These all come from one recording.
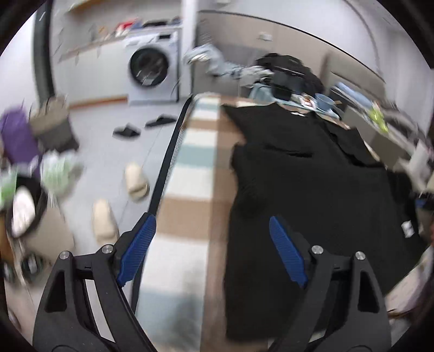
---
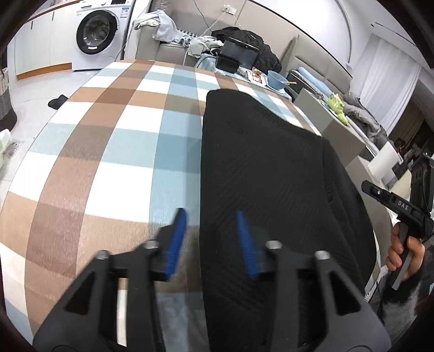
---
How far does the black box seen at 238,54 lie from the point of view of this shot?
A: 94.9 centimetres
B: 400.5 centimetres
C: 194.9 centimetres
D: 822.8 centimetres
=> A
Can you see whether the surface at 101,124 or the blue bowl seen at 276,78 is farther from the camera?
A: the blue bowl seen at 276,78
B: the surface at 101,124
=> A
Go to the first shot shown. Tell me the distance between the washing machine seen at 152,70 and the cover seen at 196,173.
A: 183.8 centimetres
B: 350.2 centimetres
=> A
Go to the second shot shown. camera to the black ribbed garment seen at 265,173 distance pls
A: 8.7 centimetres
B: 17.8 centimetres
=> B
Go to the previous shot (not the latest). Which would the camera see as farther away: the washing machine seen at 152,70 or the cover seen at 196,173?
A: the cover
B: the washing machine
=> B
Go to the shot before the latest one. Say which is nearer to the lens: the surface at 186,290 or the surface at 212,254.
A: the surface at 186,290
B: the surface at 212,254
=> A
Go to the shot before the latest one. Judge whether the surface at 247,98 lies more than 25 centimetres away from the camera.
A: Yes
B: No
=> A
